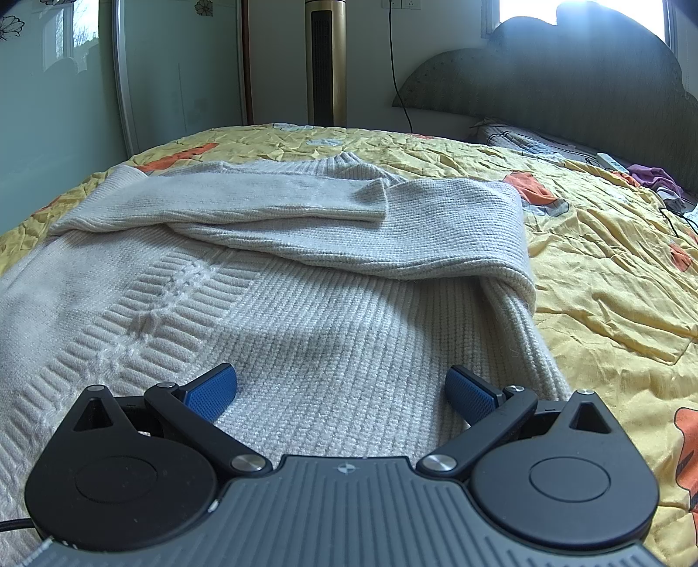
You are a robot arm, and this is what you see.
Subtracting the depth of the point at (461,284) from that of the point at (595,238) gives 8.6 cm.
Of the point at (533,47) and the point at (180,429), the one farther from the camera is the point at (533,47).
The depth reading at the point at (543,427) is 7.7 cm.
